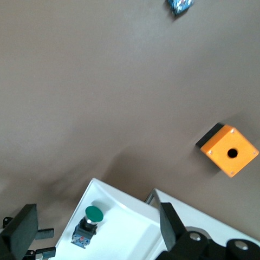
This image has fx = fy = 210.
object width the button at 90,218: 3.5 cm
